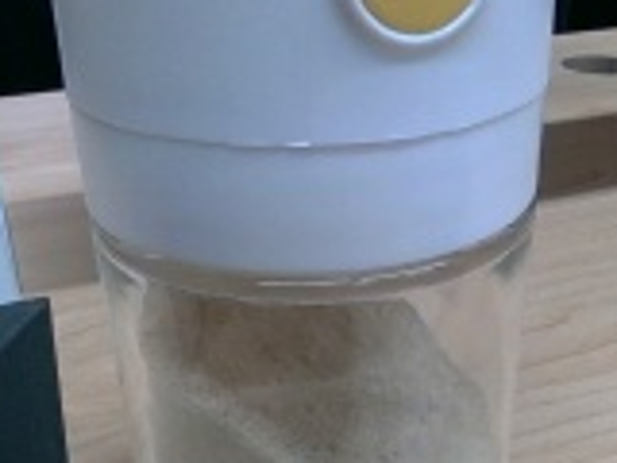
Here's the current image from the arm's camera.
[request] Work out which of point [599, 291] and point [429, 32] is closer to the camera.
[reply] It looks like point [429, 32] is nearer.
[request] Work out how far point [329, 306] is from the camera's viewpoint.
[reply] I'd estimate 12.8 cm.
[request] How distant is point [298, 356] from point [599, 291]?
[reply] I'd say 24.5 cm.
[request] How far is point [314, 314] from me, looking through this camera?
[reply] 12.9 cm, roughly.
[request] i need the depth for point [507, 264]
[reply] Roughly 14.2 cm.
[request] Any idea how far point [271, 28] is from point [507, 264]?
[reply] It's about 5.9 cm.
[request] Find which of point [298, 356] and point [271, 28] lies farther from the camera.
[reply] Point [298, 356] is farther.
